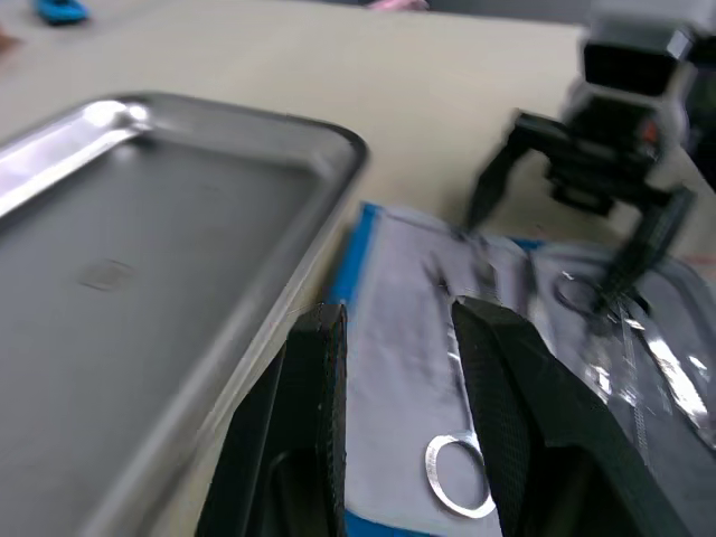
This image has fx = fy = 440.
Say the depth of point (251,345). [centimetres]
19.6 centimetres

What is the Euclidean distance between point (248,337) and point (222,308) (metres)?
0.024 metres

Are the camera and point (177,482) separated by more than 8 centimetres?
yes

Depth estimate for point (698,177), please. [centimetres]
30.8 centimetres

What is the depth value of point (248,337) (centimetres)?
19.9 centimetres

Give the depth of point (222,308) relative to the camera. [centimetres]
21.3 centimetres

